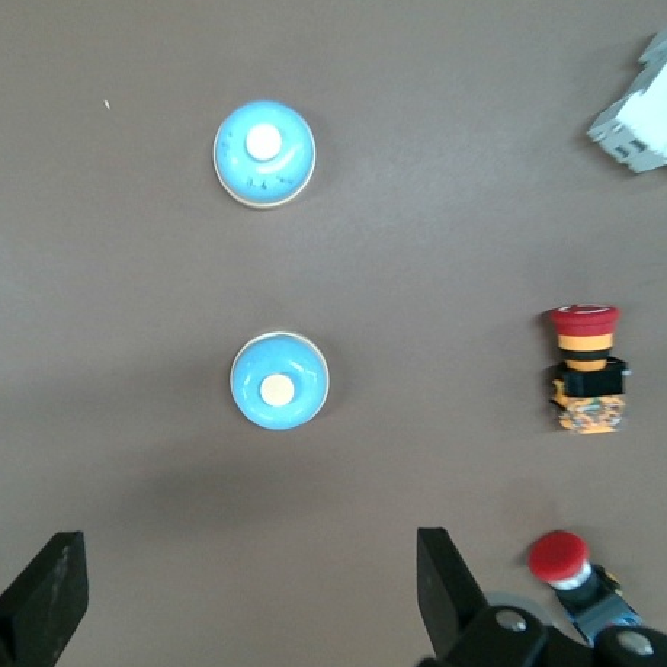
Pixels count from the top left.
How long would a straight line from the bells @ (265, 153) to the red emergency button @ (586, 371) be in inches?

approximately 9.1 inches

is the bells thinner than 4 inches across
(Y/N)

Y

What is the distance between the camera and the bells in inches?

approximately 12.5 inches

